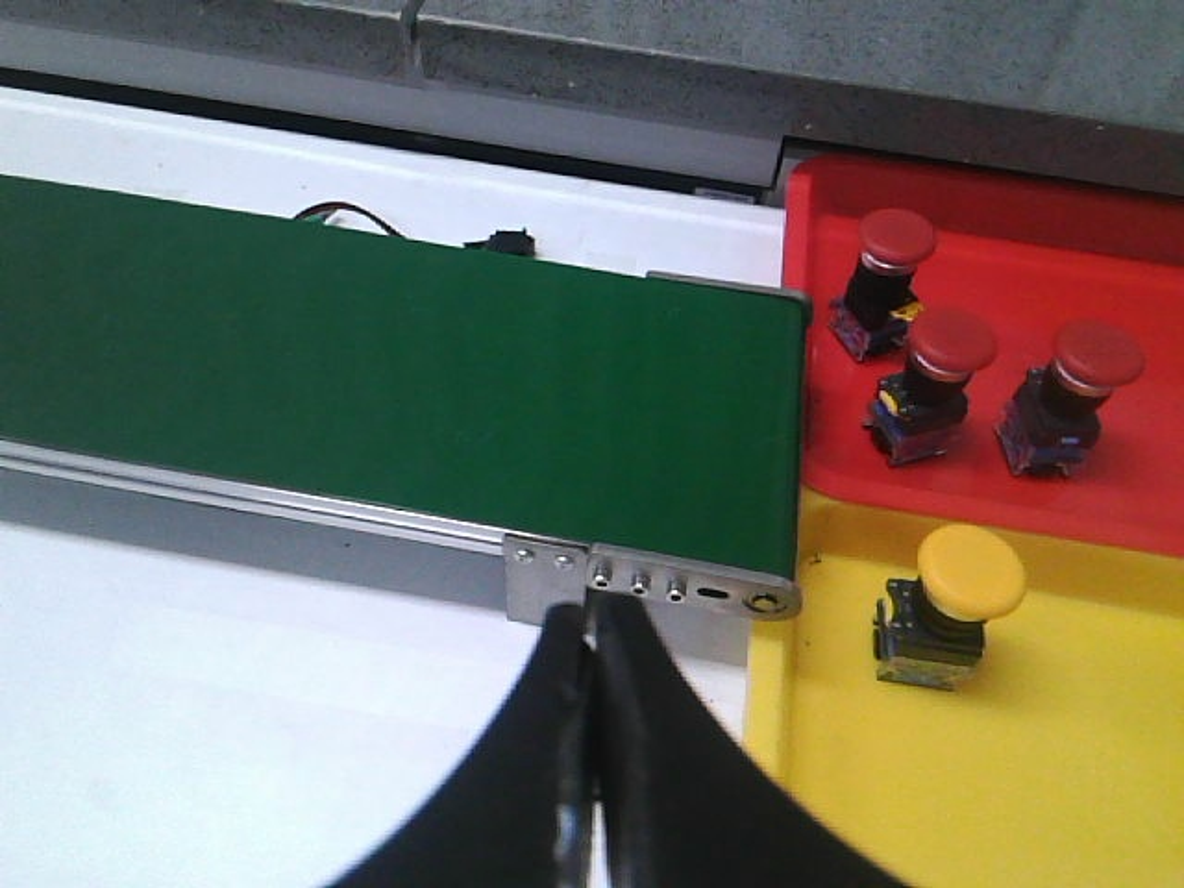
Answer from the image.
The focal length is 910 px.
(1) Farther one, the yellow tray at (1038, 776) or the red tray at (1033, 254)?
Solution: The red tray.
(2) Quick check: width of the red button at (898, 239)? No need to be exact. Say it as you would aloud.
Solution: Four centimetres.
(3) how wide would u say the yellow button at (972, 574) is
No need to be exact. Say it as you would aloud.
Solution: Four centimetres.
